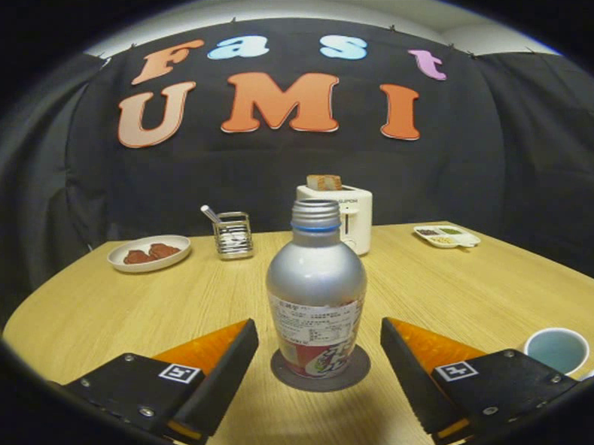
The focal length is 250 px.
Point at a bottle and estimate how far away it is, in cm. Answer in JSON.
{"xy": [317, 296], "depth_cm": 13.4}
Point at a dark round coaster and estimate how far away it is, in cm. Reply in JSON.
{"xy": [284, 373], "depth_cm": 18.0}
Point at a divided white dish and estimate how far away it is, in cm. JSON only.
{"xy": [447, 235], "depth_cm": 52.6}
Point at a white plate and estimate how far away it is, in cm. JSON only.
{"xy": [149, 252], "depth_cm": 44.7}
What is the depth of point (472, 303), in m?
0.275
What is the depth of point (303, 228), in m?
0.138
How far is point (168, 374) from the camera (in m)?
0.069
